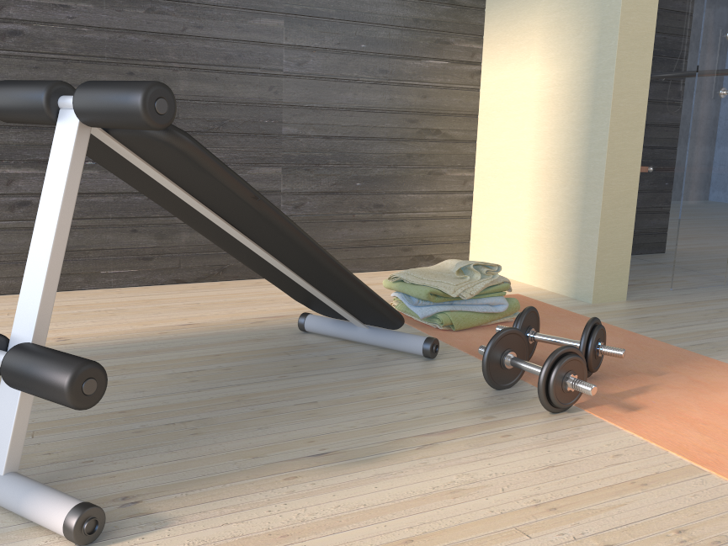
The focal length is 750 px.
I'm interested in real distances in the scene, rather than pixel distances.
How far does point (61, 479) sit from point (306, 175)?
2105mm

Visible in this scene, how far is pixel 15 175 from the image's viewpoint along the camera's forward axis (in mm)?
2803

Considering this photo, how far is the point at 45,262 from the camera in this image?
1.33 meters

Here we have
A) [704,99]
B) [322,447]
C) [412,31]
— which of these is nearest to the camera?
[322,447]

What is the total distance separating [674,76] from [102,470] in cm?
346

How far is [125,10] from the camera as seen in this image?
287 cm

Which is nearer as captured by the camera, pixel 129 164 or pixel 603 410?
pixel 129 164

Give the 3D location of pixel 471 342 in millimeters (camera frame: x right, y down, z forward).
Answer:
(354, 230, 2450)

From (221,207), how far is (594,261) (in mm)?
1904

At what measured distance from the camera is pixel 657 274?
12.5 ft

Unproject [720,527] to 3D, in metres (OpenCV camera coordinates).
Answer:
(0.64, 0.46, 1.34)

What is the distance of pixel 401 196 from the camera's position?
11.8ft

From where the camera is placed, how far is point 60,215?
1.34 m

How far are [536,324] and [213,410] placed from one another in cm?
101

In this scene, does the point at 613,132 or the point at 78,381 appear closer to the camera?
the point at 78,381

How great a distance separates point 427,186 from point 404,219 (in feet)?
0.65

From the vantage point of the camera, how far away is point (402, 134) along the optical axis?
3.53 m

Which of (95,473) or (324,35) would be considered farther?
(324,35)

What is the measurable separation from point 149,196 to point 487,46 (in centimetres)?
236

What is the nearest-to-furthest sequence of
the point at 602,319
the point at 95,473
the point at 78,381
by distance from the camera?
the point at 78,381
the point at 95,473
the point at 602,319

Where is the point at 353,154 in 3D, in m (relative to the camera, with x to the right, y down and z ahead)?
(-0.05, -0.54, 3.43)

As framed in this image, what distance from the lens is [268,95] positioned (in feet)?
10.5

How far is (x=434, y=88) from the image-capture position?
3561mm
